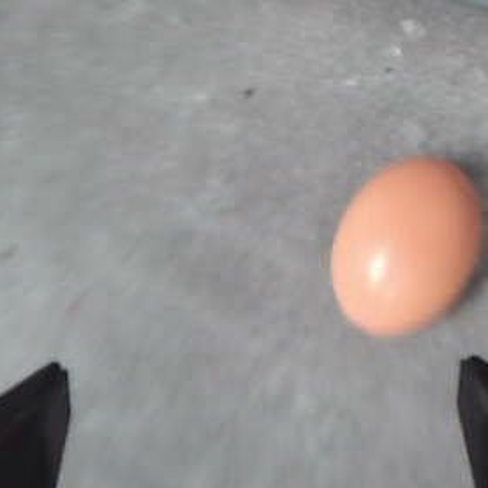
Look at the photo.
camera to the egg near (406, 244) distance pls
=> 24.0 cm from the camera.
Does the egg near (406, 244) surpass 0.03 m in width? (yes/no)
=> Yes
